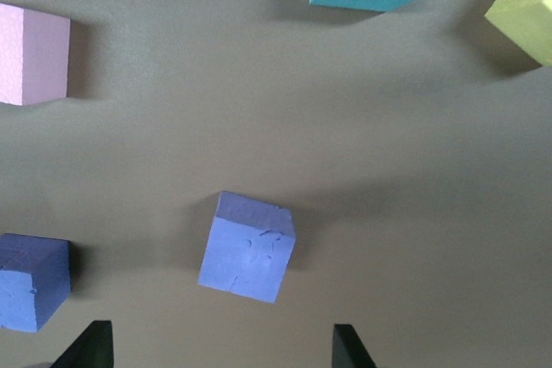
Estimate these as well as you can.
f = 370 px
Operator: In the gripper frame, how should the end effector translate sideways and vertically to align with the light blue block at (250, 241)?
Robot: Right 1.3 centimetres, then up 2.4 centimetres.
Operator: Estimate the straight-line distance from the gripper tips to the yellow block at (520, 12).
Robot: 27.4 centimetres.
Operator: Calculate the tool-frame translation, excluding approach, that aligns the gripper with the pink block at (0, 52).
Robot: Left 14.4 centimetres, then up 14.9 centimetres.
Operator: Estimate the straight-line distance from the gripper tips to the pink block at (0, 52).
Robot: 22.3 centimetres.
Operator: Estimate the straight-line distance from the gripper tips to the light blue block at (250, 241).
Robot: 11.4 centimetres.
